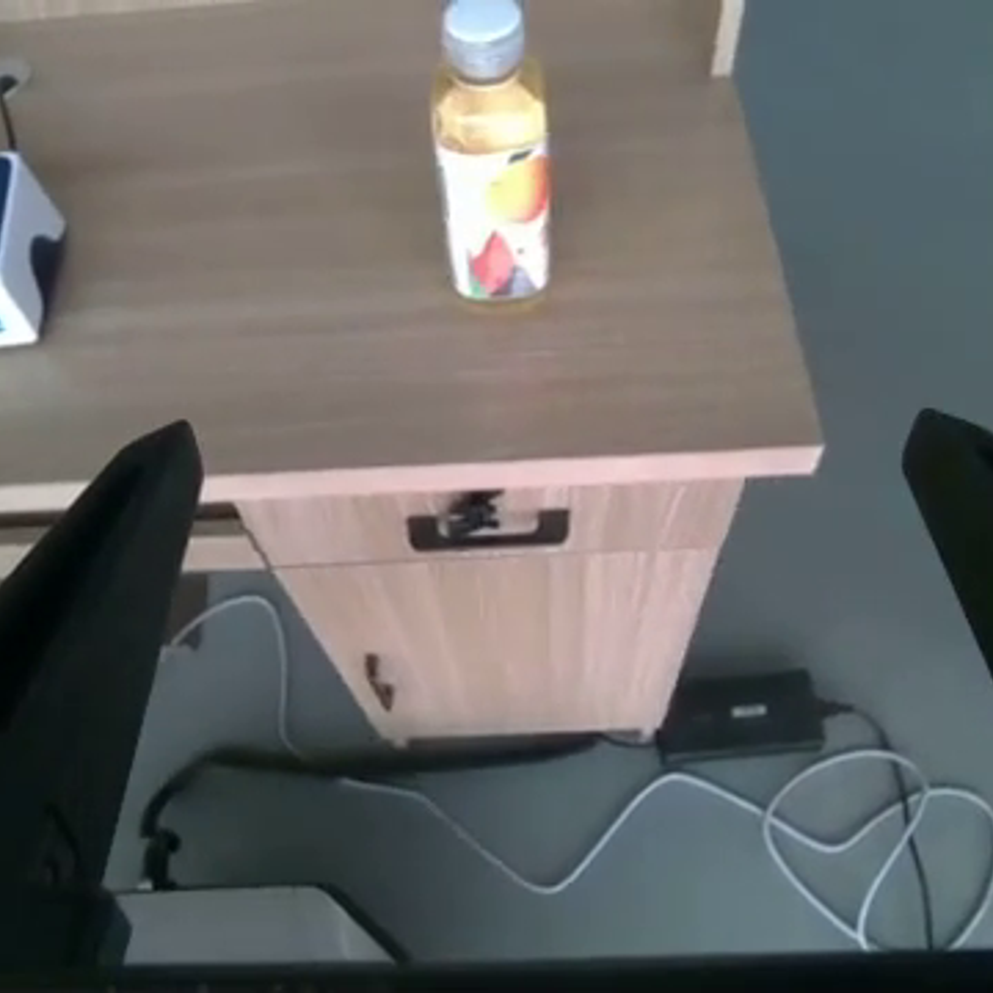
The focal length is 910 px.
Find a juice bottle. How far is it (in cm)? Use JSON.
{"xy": [489, 161], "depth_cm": 46.9}
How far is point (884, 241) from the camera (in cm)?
160.5
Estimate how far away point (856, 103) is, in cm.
167.4
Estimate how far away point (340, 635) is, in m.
0.786
